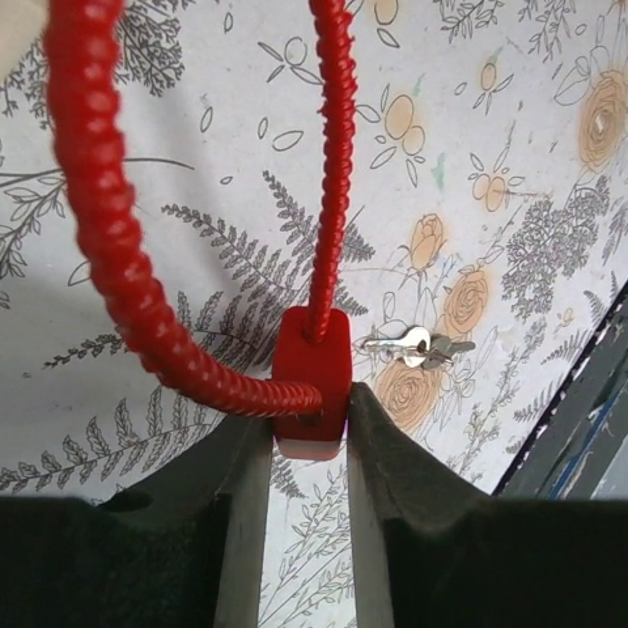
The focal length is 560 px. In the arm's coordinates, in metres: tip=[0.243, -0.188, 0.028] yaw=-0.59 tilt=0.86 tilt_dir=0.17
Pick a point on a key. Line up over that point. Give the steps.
Key: pixel (411, 347)
Where the gripper would land: (267, 367)
Error right in the picture ≈ 0.061 m
Error up in the picture ≈ -0.008 m, after correcting for the viewing angle (in raw pixels, the point is above the landing spot)
Picture right, in the arm's axes = (cos(yaw), sin(yaw)) = (cos(-0.59), sin(-0.59)) = (0.831, -0.556)
Picture up, in the arm's axes = (-sin(yaw), cos(yaw)) = (0.556, 0.831)
Move = error right * picture right + error up * picture up = 0.061 * (0.831, -0.556) + (-0.008) * (0.556, 0.831) = (0.046, -0.041) m
Target = tip + move = (0.243, -0.188) + (0.046, -0.041) = (0.289, -0.229) m
Distance to move = sqrt(0.046^2 + (-0.041)^2) = 0.062 m
Already lined up (within 0.02 m)? 0.062 >= 0.02, so no
